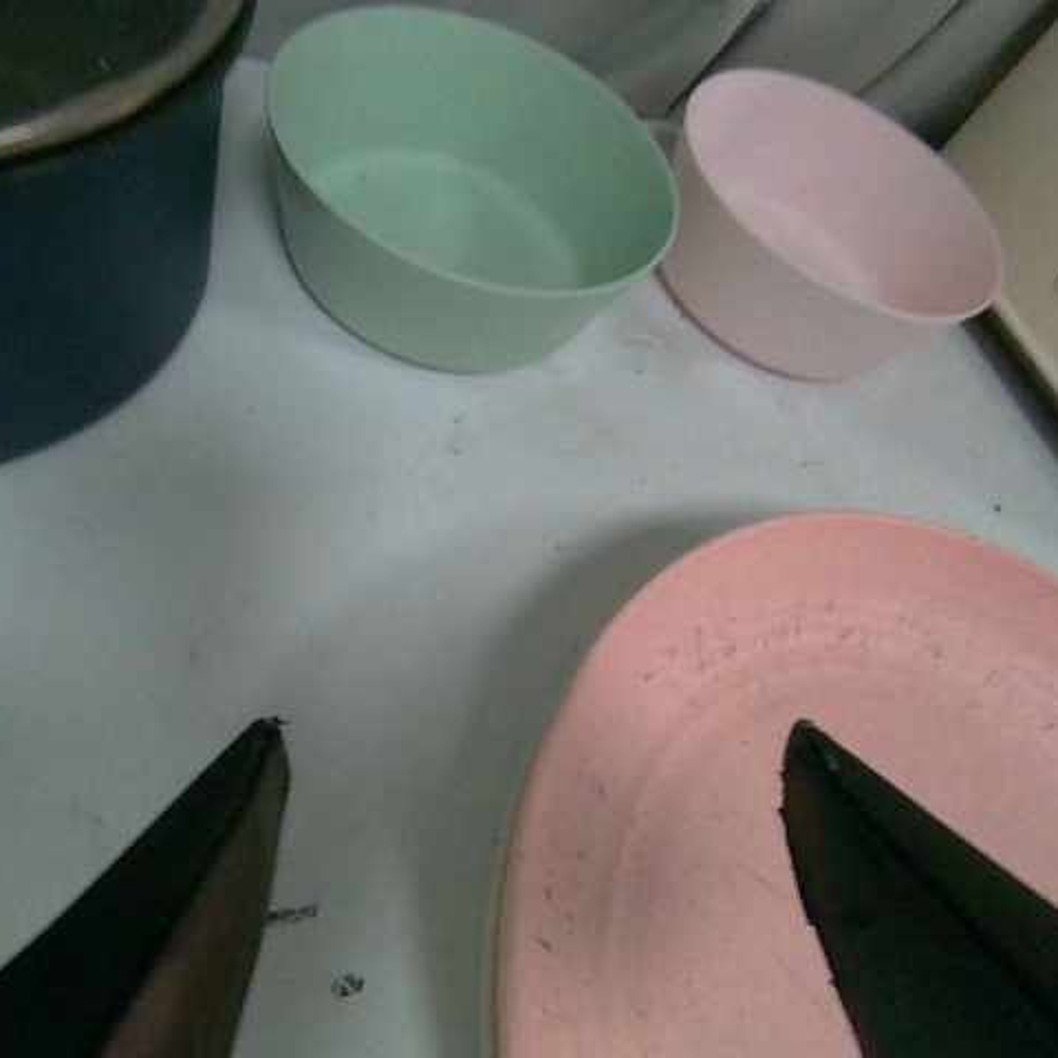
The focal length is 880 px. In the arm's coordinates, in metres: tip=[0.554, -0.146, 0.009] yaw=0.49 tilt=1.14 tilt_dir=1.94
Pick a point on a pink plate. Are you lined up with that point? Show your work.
Pink plate: pixel (957, 666)
Spot straight below the gripper: (344, 898)
Gap right in the picture ≈ 0.161 m
Gap up in the picture ≈ 0.067 m
Picture right, in the arm's axes = (cos(yaw), sin(yaw)) = (cos(0.49), sin(0.49)) = (0.882, 0.471)
Picture up, in the arm's axes = (-sin(yaw), cos(yaw)) = (-0.471, 0.882)
Move = gap right × picture right + gap up × picture up = 0.161 × (0.882, 0.471) + 0.067 × (-0.471, 0.882) = (0.110, 0.135) m
Target = tip + move = (0.554, -0.146) + (0.110, 0.135) = (0.664, -0.011) m
Length of the move = √(0.110² + 0.135²) = 0.174 m
Lined up (within 0.02 m)? 0.174 ≥ 0.02, so no
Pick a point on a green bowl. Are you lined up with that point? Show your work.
Green bowl: pixel (477, 197)
Spot straight below the gripper: (344, 898)
Gap right in the picture ≈ 0.026 m
Gap up in the picture ≈ 0.222 m
Picture right, in the arm's axes = (cos(yaw), sin(yaw)) = (cos(0.49), sin(0.49)) = (0.882, 0.471)
Picture up, in the arm's axes = (-sin(yaw), cos(yaw)) = (-0.471, 0.882)
Move = gap right × picture right + gap up × picture up = 0.026 × (0.882, 0.471) + 0.222 × (-0.471, 0.882) = (-0.082, 0.208) m
Target = tip + move = (0.554, -0.146) + (-0.082, 0.208) = (0.472, 0.062) m
Length of the move = √((-0.082)² + 0.208²) = 0.224 m
Lined up (within 0.02 m)? 0.224 ≥ 0.02, so no
